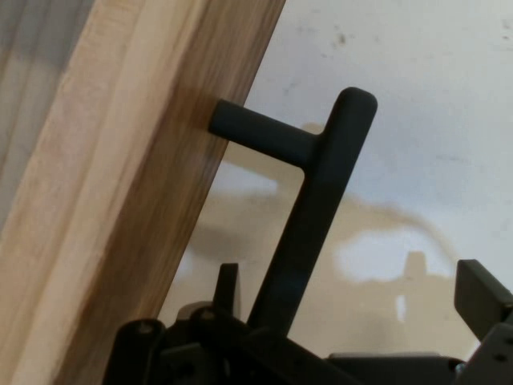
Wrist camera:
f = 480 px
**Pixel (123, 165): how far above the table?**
13.3 cm

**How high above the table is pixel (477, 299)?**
7.9 cm

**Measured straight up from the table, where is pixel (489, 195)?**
0.0 cm

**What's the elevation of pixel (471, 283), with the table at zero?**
7.5 cm

